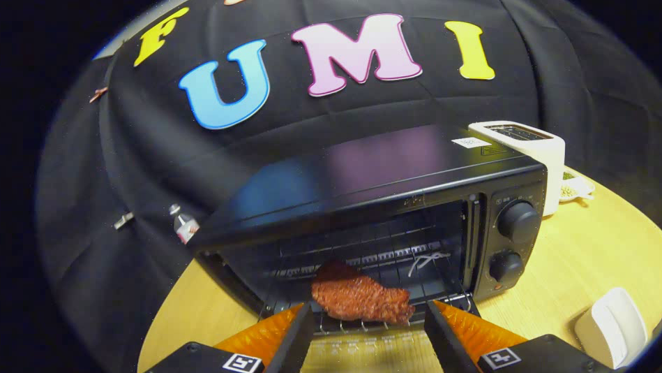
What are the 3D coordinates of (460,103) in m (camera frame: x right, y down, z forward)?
(0.414, -0.337, 0.635)

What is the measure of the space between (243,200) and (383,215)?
161mm

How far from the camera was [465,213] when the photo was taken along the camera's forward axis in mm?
148

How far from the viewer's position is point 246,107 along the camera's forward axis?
651 mm

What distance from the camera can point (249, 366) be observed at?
0.186ft

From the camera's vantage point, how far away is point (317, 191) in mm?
194

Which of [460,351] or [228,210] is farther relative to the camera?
[228,210]

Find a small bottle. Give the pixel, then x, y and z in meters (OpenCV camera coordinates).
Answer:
(185, 225), at (-0.332, 0.085, 0.435)

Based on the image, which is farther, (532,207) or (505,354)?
(532,207)

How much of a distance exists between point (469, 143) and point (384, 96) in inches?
20.00

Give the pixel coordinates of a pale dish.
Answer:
(577, 188)

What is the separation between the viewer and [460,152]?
0.187m

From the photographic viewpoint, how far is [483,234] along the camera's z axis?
149 millimetres

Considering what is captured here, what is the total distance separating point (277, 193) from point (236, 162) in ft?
1.861

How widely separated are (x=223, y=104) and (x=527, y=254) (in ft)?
2.718

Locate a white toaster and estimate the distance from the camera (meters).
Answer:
[529, 141], 0.254 meters

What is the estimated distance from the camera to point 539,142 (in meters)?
0.241

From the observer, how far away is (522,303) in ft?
0.531

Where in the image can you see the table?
(581,262)

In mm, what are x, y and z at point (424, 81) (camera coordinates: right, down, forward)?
(277, -397, 615)

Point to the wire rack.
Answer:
(400, 254)

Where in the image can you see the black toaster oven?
(400, 185)

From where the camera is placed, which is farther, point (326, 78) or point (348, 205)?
point (326, 78)
